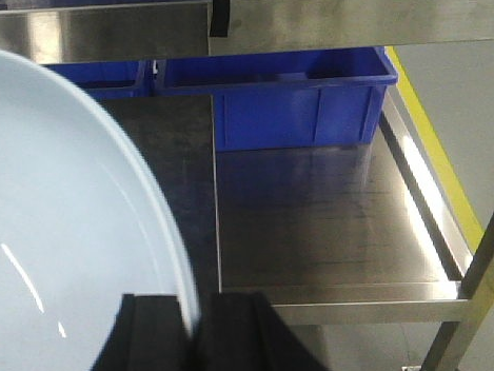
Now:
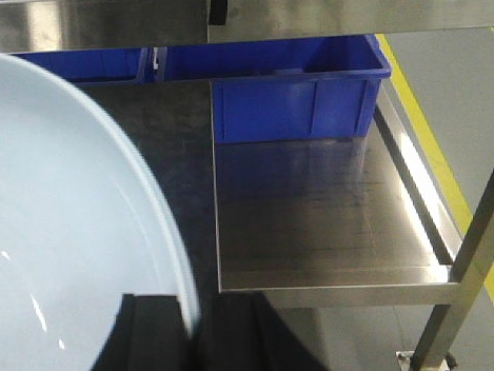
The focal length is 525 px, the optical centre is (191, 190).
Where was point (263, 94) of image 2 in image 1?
[266, 101]
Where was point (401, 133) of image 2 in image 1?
[408, 141]
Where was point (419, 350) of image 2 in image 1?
[427, 365]
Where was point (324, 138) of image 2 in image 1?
[328, 146]
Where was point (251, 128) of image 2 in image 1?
[253, 135]
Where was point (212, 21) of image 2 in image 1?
[213, 33]
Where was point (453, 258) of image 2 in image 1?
[463, 274]
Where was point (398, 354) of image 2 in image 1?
[404, 369]
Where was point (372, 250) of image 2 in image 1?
[378, 264]
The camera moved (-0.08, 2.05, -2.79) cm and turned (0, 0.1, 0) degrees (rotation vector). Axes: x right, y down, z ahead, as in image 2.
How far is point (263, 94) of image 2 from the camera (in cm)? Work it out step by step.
Same point in image 1: (266, 101)
Lens distortion: small
With the camera's turn undone = (266, 101) rotated by (0, -0.1, 0) degrees = (265, 101)
Parallax in y = 101 - 94 = 7 px, too small to triangulate
Estimated depth: about 111.2 cm
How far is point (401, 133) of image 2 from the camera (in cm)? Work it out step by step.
Same point in image 1: (408, 141)
Lens distortion: small
With the camera's turn undone = (408, 141) rotated by (0, -0.1, 0) degrees = (407, 141)
Parallax in y = 141 - 133 = 8 px, too small to triangulate
Estimated depth: about 114.3 cm
